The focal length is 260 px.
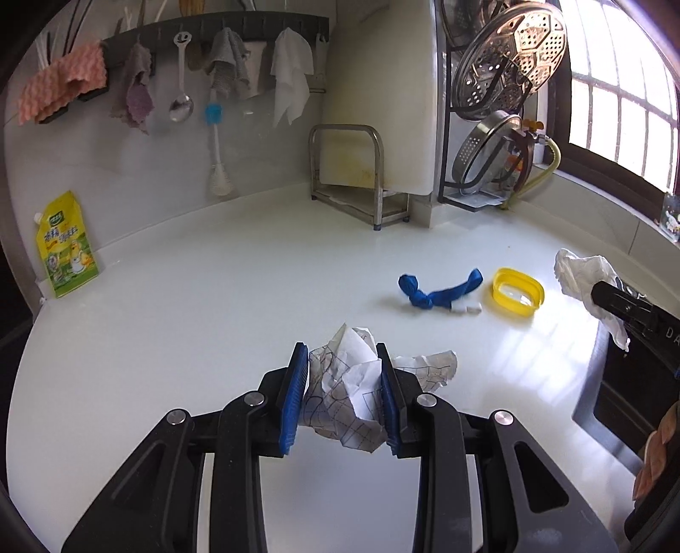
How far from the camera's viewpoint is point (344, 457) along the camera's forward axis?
0.145 meters

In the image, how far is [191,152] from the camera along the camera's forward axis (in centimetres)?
37.9

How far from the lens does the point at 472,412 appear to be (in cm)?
16.4

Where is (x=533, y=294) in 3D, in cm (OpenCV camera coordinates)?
(24.6, 1.2, 26.5)

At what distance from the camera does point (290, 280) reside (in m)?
0.307

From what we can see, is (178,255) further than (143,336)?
Yes

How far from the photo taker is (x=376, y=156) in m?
0.351

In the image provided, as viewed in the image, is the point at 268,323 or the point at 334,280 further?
the point at 334,280

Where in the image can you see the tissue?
(585, 272)

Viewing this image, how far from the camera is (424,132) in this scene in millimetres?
293

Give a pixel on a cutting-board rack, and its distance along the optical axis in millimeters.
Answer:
[378, 178], 370 millimeters

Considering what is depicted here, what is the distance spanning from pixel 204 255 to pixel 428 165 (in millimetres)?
355

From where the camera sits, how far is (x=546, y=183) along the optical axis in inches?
17.59

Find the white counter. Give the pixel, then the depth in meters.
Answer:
(191, 323), 0.247 meters

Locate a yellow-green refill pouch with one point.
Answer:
(63,244)

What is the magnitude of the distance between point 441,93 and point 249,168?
0.381m

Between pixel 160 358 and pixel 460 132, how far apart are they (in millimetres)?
519

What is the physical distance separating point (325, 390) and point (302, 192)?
0.525 metres

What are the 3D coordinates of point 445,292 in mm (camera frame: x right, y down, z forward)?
(111, 7, 260)

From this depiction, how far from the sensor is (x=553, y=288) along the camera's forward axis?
0.286 m

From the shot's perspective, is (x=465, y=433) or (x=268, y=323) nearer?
(x=465, y=433)

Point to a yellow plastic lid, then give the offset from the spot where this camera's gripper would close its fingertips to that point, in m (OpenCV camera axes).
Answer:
[518,292], offset (0.231, -0.026, 0.151)

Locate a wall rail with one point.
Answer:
[204, 38]
